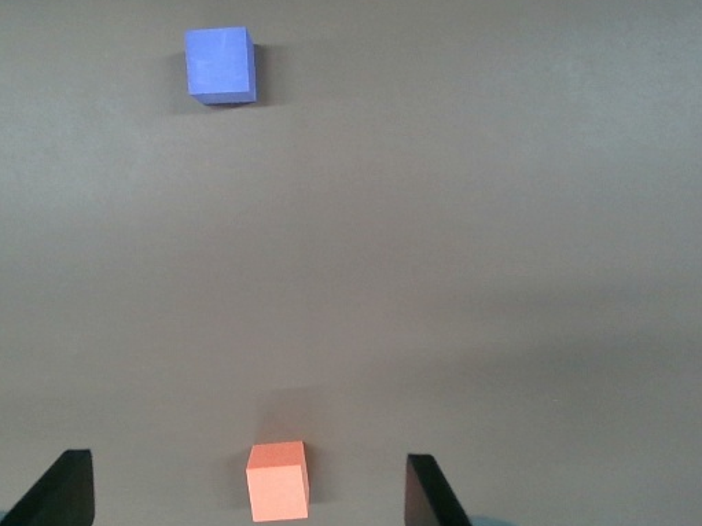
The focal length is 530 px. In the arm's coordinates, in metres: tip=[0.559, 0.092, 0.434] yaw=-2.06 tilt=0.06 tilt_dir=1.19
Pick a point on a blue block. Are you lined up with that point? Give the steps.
Blue block: pixel (220, 54)
Where the gripper would land: (300, 275)
Gap right in the image ≈ -0.072 m
Gap up in the image ≈ 0.222 m
Image right, in the arm's axes = (cos(yaw), sin(yaw)) = (cos(-2.06), sin(-2.06)) = (-0.470, -0.883)
Image up, in the arm's axes = (-sin(yaw), cos(yaw)) = (0.883, -0.470)
Move = gap right · image right + gap up · image up = -0.072 · (-0.470, -0.883) + 0.222 · (0.883, -0.470) = (0.230, -0.041) m
Goal = tip + move = (0.559, 0.092) + (0.230, -0.041) = (0.789, 0.051) m
Distance to move = √(0.230² + (-0.041)²) = 0.234 m
Lined up (within 0.02 m)? 0.234 ≥ 0.02, so no
